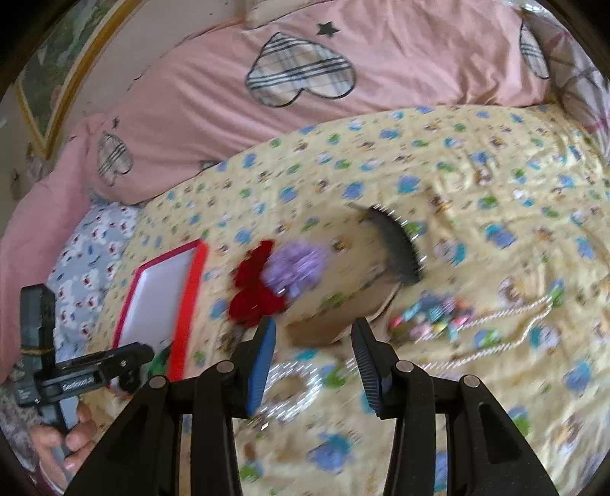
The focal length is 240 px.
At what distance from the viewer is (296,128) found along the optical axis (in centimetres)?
42.3

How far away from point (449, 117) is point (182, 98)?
1.796 ft

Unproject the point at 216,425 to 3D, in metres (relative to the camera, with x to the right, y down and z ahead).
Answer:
(-0.026, 0.046, 0.049)

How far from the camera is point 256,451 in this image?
14.7 centimetres

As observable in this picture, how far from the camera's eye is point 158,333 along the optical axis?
320 mm

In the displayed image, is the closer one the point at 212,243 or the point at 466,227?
the point at 466,227

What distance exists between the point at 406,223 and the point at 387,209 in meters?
0.035

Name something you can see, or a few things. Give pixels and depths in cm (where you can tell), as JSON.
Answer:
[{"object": "pearl string", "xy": [507, 327]}, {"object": "sparkly bracelet", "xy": [293, 388]}, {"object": "tray", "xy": [190, 301], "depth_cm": 31.9}, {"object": "blue patterned pillow", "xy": [91, 251]}]

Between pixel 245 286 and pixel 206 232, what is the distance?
0.200 metres

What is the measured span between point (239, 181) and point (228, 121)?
0.474ft

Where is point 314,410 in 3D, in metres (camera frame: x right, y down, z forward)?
(0.004, 0.119, 0.158)

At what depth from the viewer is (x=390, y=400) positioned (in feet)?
0.216

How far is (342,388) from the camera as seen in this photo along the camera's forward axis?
0.542 ft

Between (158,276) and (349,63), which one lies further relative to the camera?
(158,276)

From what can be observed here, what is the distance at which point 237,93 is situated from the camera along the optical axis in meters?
0.373

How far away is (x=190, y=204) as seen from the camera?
1.599 ft

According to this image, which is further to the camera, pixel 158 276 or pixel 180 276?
pixel 158 276

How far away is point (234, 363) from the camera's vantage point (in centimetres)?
7.9
